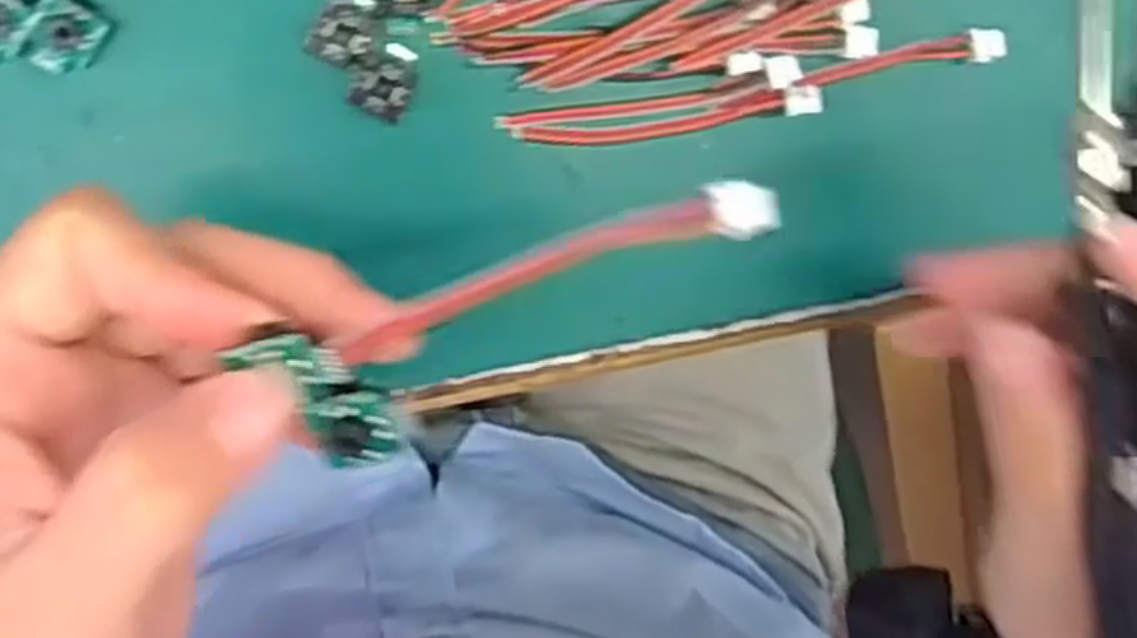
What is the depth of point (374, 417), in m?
0.182
